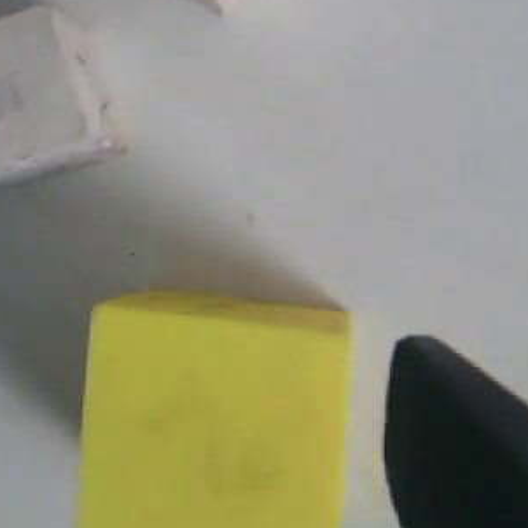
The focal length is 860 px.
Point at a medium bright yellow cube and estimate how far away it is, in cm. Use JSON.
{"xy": [215, 396], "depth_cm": 19.3}
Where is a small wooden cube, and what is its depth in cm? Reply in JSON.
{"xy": [21, 98], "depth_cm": 23.3}
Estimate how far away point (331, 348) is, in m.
0.188
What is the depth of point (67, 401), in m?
0.267
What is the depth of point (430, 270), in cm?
24.3
